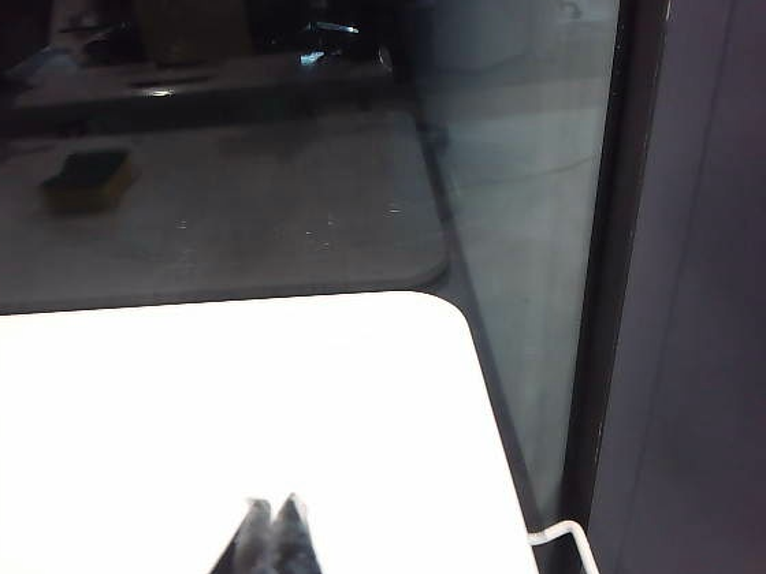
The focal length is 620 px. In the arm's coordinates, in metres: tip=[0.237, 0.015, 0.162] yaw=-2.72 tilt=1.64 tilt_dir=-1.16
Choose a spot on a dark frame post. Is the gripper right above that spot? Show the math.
Dark frame post: at (696, 250)
Going straight down, the gripper lands: below the image
Offset right in the image ≈ 0.230 m
Offset up in the image ≈ 0.308 m
Image right, in the arm's axes = (cos(yaw), sin(yaw)) = (cos(-2.72), sin(-2.72)) = (-0.912, -0.409)
Image up, in the arm's axes = (-sin(yaw), cos(yaw)) = (0.409, -0.912)
Move = offset right * image right + offset up * image up = 0.230 * (-0.912, -0.409) + 0.308 * (0.409, -0.912) = (-0.084, -0.375) m
Target = tip + move = (0.237, 0.015) + (-0.084, -0.375) = (0.153, -0.360) m
Distance to move = sqrt((-0.084)^2 + (-0.375)^2) = 0.384 m
Lined up (within 0.02 m)? 0.384 >= 0.02, so no
